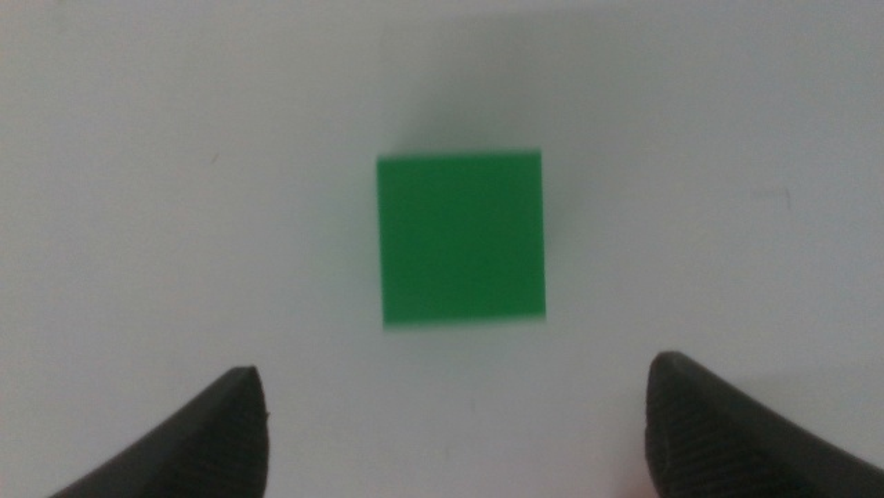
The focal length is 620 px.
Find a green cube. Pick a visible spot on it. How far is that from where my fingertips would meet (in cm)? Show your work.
Where the fingertips would meet: at (462, 412), depth ≈ 11.9 cm
Green cube: at (459, 201), depth ≈ 18.4 cm
Forward = object depth - fingertip depth = 18.4 - 11.9 = 6.5 cm
Right of the fingertips ≈ 0.1 cm
Down from the fingertips ≈ -4.5 cm
Total distance = sqrt(forward^2 + right^2 + down^2) = sqrt(6.5^2 + 0.1^2 + (-4.5)^2) = 7.9 cm
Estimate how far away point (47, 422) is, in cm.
22.7
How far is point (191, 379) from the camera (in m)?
0.23
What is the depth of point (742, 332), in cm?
24.5
